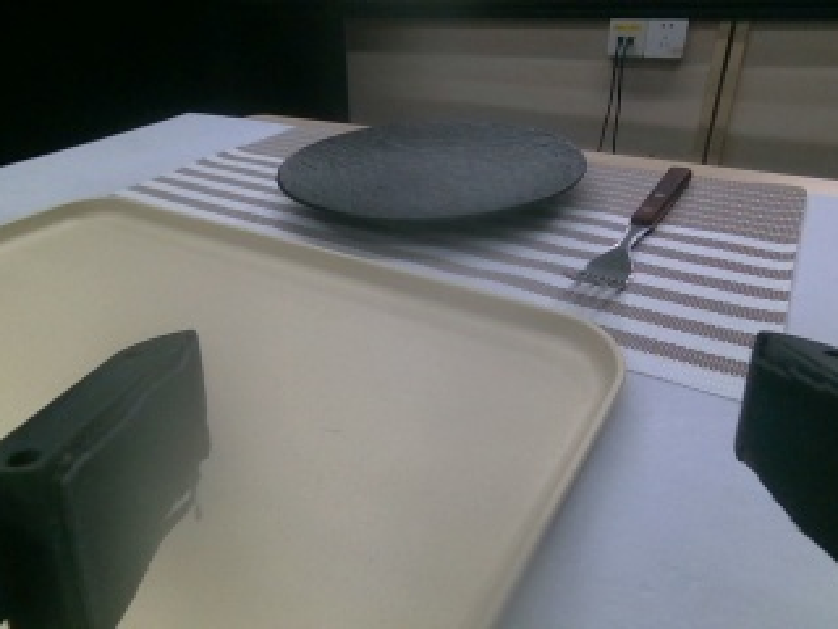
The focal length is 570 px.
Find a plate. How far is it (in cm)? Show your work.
Position in the image: (409, 171)
Edges: (281, 170), (585, 170)
Apparent size = 585 - 281 = 304 px
Physical size: about 20.3 cm
Depth = focal length * physical size / apparent size = 570 * 20.3 / 304 = 38.1 cm
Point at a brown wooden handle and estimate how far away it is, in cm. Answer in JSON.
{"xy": [666, 190], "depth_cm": 35.9}
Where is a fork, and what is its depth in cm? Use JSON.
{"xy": [608, 268], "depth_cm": 29.2}
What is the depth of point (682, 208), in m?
0.358
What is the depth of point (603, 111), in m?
1.423
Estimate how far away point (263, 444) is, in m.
0.196
